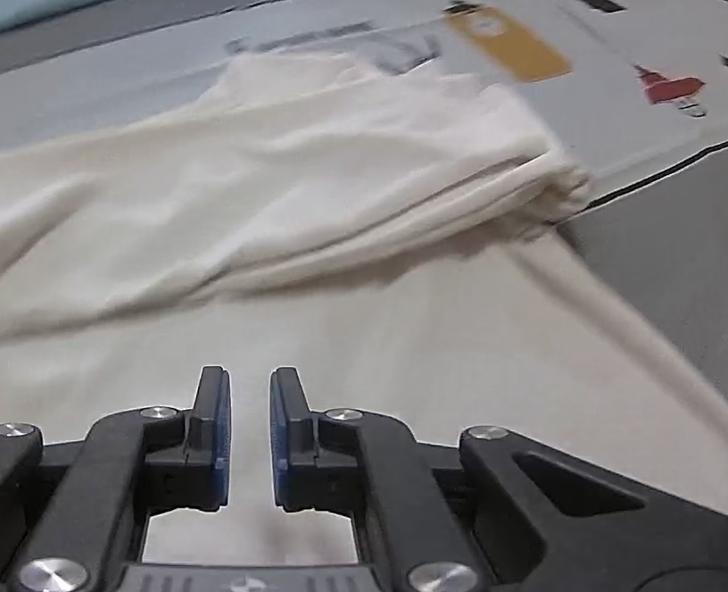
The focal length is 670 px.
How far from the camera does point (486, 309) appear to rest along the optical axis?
0.316m

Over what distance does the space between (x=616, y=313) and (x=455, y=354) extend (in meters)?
0.092

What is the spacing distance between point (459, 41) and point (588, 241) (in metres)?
0.225

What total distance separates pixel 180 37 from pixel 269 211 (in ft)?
0.720

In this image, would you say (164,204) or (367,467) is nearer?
(367,467)

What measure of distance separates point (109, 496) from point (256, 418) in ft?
0.601

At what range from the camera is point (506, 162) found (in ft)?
1.137

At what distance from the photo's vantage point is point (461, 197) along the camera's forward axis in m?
0.333

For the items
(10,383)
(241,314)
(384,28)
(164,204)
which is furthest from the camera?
(384,28)

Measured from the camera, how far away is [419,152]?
0.361 m

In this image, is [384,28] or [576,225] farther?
[384,28]

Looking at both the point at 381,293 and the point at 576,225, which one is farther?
the point at 576,225

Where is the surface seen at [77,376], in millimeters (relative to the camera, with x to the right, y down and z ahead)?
(-124, 37, 272)

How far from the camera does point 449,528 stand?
2.94 inches

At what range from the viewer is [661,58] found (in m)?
0.514

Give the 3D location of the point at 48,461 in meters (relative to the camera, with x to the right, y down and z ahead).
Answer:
(-0.045, 0.025, 0.087)

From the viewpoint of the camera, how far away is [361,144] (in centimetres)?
37.2

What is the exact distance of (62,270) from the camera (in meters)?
0.307

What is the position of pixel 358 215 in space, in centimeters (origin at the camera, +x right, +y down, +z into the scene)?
(-0.3, -4.1, 33.8)

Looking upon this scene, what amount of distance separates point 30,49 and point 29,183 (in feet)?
0.641

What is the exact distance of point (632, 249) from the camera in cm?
35.5

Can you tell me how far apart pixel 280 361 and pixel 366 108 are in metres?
0.182

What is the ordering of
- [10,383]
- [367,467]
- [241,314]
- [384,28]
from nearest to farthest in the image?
[367,467] < [10,383] < [241,314] < [384,28]
